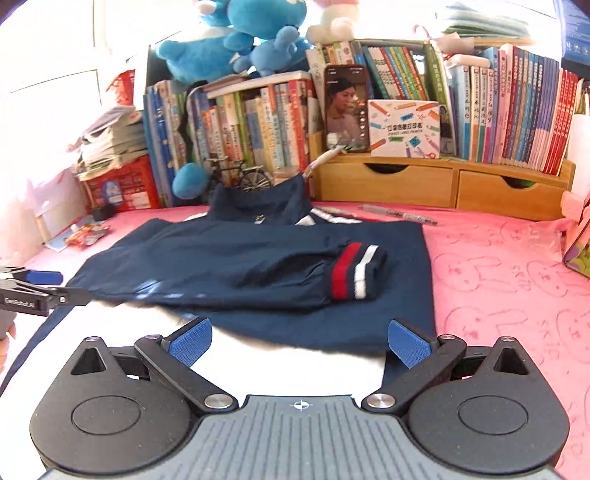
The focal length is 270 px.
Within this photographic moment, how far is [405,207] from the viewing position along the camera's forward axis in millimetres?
438

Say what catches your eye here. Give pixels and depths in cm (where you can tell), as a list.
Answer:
- navy jacket (258, 259): 30.0 cm
- pen (398, 214)
- pink bunny-print cloth (509, 281): 25.8 cm

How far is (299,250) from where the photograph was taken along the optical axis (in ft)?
0.945

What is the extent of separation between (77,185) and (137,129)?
1.148ft

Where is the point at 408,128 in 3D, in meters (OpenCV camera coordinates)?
(0.167, -0.197, 0.378)

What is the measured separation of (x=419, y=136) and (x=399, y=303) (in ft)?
0.954

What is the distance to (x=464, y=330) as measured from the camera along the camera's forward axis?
0.217m

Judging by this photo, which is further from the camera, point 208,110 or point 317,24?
point 208,110

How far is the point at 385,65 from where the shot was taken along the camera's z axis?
39.2 centimetres

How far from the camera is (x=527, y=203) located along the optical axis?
0.351 meters

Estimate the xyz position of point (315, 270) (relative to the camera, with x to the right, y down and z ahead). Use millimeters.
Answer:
(14, 16, 271)

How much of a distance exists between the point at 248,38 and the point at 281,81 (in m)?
0.128

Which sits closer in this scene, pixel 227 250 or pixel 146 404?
pixel 146 404

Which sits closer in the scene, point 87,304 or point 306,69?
point 87,304

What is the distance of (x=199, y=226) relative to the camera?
15.84 inches

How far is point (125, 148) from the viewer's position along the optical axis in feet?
1.621

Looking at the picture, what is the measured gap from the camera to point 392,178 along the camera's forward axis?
427 millimetres

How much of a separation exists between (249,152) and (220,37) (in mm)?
255
